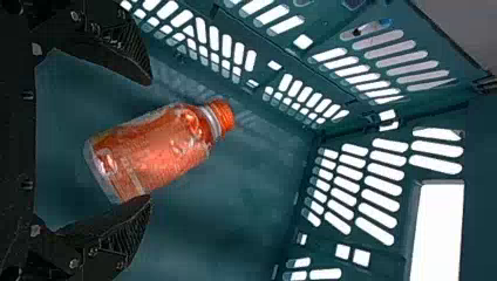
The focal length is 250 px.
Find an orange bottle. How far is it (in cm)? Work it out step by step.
Location: (143, 152)
Edges: (94, 176), (232, 114)
Size in the image = sqrt((232 - 94)**2 + (176 - 114)**2) = 151 px
Real size ~ 13.1 cm
Distance from the camera = focal length * real size / size in the image = 250 * 13.1 / 151 = 21.7 cm
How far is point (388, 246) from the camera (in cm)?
20.1
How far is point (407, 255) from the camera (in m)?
0.188
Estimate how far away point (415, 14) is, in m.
0.153
